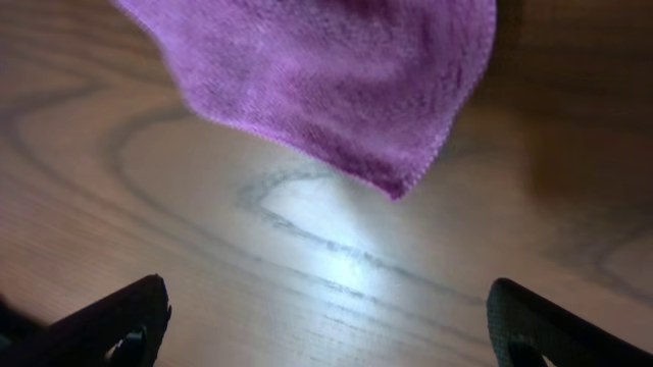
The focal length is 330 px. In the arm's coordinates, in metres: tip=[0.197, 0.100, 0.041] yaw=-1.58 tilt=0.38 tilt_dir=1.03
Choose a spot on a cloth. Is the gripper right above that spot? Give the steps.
Cloth: at (341, 76)
Spot straight below the gripper: (365, 231)
Gap right in the picture ≈ -0.008 m
Gap up in the picture ≈ 0.065 m
Picture right, in the arm's axes = (cos(yaw), sin(yaw)) = (cos(-1.58), sin(-1.58)) = (-0.009, -1.000)
Picture up, in the arm's axes = (-sin(yaw), cos(yaw)) = (1.000, -0.009)
Move = gap right * picture right + gap up * picture up = -0.008 * (-0.009, -1.000) + 0.065 * (1.000, -0.009) = (0.065, 0.007) m
Goal = tip + move = (0.197, 0.100) + (0.065, 0.007) = (0.262, 0.107) m
Distance to move = sqrt(0.065^2 + 0.007^2) = 0.065 m
Lined up (within 0.02 m)? 0.065 >= 0.02, so no
